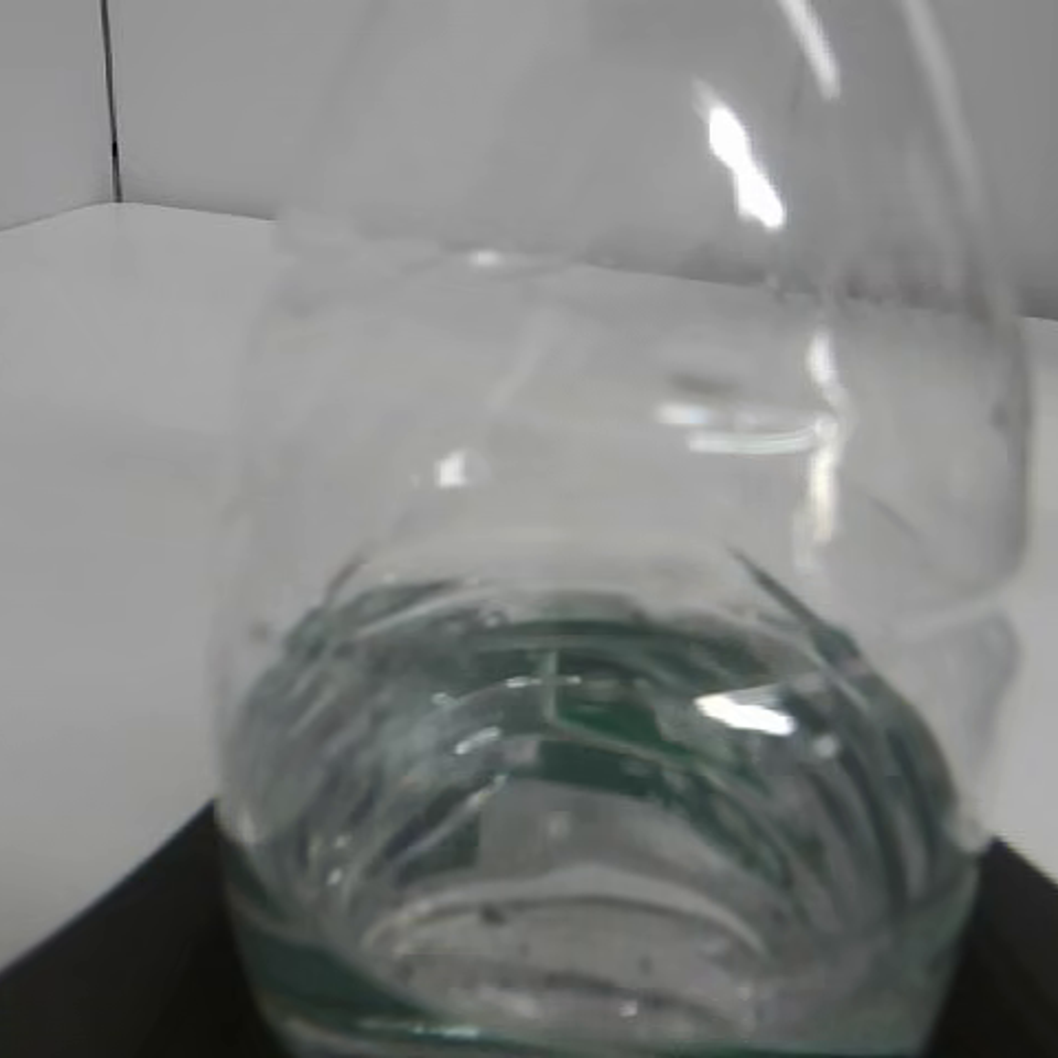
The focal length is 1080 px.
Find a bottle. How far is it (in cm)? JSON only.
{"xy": [653, 452], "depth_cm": 35.9}
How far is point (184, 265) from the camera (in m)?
0.518
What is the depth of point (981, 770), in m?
0.227
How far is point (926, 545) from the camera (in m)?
0.314
